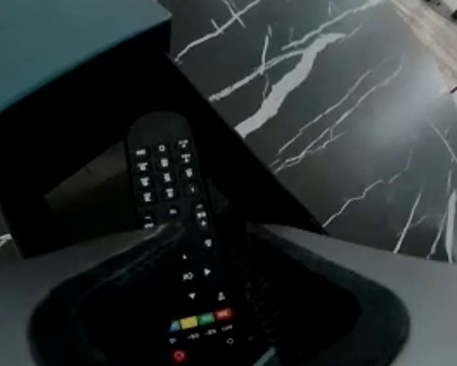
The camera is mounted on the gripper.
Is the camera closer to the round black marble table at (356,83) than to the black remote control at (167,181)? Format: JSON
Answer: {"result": false}
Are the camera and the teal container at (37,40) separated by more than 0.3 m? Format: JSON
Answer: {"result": false}
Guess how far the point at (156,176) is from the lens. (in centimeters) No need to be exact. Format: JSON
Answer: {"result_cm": 13}
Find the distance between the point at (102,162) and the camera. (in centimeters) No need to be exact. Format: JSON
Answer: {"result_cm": 18}
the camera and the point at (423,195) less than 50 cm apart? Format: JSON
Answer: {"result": true}
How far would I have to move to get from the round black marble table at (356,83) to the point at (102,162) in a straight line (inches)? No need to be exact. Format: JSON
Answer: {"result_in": 10}
